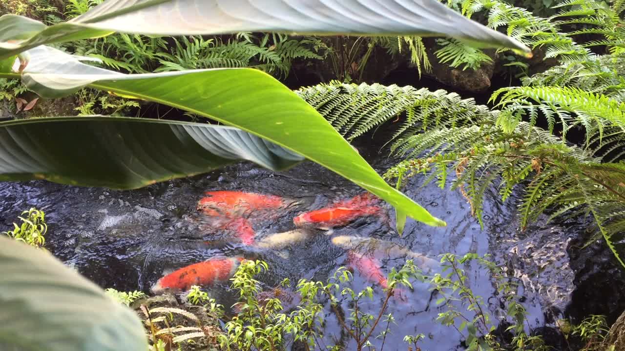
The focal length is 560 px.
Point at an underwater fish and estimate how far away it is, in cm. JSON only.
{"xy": [384, 249], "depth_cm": 253.7}
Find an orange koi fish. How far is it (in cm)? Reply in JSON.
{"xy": [198, 275], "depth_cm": 239.8}
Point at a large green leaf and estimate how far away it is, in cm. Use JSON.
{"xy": [229, 108], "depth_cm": 96.1}
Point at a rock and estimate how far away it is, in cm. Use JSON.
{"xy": [459, 73], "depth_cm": 387.3}
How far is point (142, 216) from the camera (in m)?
2.849
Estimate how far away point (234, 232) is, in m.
2.755
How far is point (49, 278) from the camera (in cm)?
73.1
